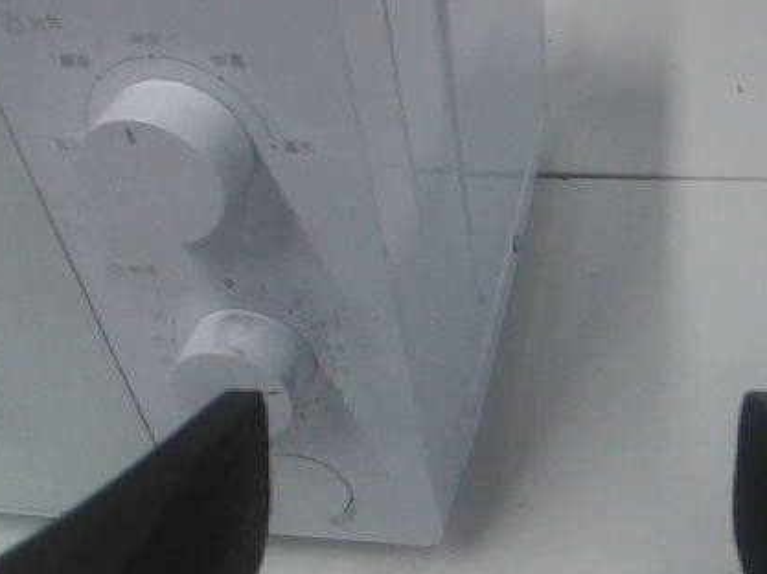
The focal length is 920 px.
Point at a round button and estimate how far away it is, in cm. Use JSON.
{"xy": [166, 157], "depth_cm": 21.1}
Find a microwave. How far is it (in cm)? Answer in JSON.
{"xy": [232, 46], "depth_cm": 20.9}
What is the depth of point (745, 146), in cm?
53.5
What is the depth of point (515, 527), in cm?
34.3
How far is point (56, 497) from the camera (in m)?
0.34
